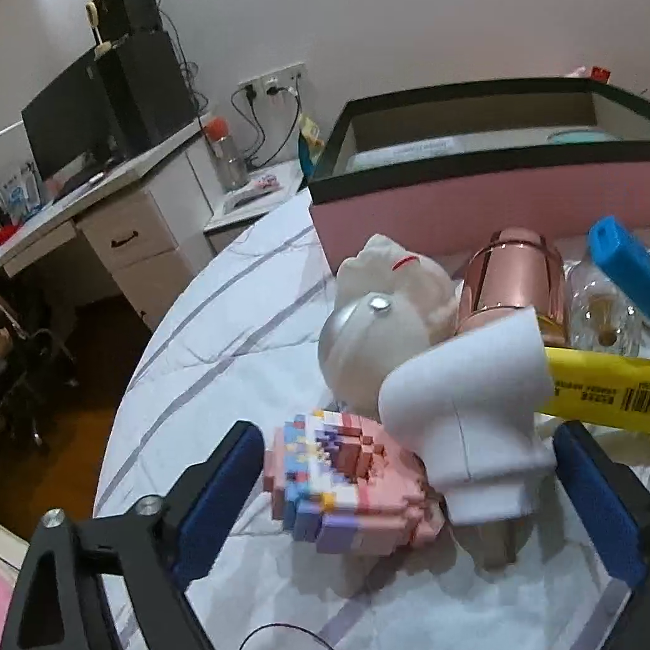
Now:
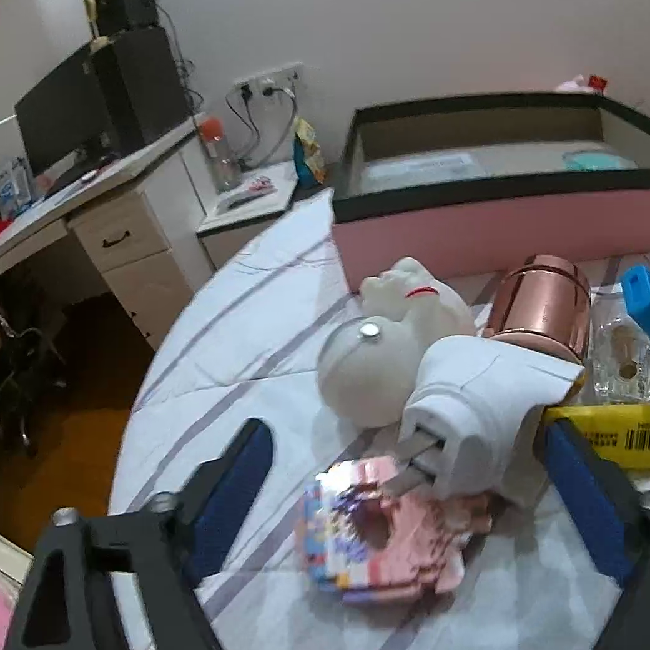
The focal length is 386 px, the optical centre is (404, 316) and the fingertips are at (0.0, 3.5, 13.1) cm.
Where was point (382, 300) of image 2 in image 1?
[360, 279]
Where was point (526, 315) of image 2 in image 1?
[500, 289]
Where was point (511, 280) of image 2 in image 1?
[481, 255]
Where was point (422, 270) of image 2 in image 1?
[396, 248]
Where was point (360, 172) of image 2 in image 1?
[348, 159]
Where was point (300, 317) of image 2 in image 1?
[283, 297]
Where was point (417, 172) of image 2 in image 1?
[399, 155]
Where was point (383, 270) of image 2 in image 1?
[359, 250]
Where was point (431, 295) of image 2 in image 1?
[406, 271]
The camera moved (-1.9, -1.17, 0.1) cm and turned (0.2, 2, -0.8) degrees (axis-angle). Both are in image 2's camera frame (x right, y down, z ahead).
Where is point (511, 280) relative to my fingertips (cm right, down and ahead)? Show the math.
Match in image 1: (481, 255)
Lens distortion: small
Without the rotation = (481, 255) rotated by (-0.2, -2, 0.8) degrees = (468, 258)
Disparity in x = 468 - 511 = -43 px
Pixels from centre = 468 - 404 = 64 px
Depth = (focal length * move right - pixels from centre * move ahead) / disparity = (386 * (-1.9) - 64 * 0.1) / (-43) = (-733.4 - 6.4) / (-43) = -739.8 / (-43) = 17.2 cm
Right of the camera: about 4.9 cm
Down from the camera: about -1.7 cm
Offset = (right, down, depth) - fingertips = (4.9, -1.7, 17.2) - (0.0, 3.5, 13.1) = (4.9, -5.2, 4.1) cm
Between the fingers? no
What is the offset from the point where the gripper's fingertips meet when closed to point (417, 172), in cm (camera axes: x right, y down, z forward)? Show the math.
Match in image 1: (399, 155)
Lens distortion: small
Without the rotation = (399, 155) rotated by (-0.2, -2, 0.8) degrees = (388, 156)
Disparity in x = 388 - 417 = -29 px
Pixels from centre = 388 - 404 = -16 px
Depth = (focal length * move right - pixels from centre * move ahead) / disparity = (386 * (-1.9) - (-16) * 0.1) / (-29) = (-733.4 - (-1.6)) / (-29) = -731.8 / (-29) = 25.2 cm
Right of the camera: about 0.9 cm
Down from the camera: about -9.9 cm
Offset = (right, down, depth) - fingertips = (0.9, -9.9, 25.2) - (0.0, 3.5, 13.1) = (0.9, -13.4, 12.1) cm
Between the fingers? no
